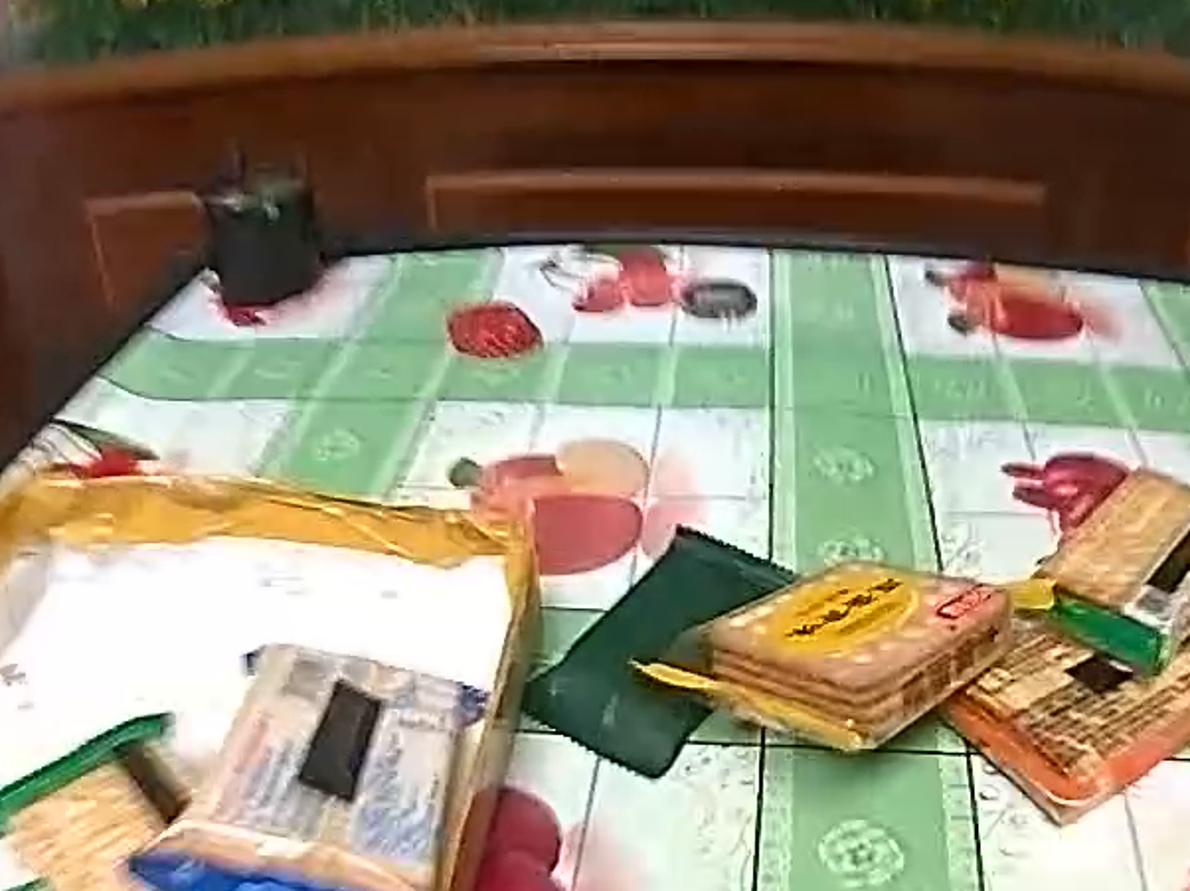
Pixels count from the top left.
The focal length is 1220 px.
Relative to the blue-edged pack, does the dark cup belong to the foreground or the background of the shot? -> the background
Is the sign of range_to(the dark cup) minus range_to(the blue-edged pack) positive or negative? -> positive
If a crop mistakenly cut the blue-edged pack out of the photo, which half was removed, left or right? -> left
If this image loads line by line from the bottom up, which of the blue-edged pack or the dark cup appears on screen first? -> the blue-edged pack
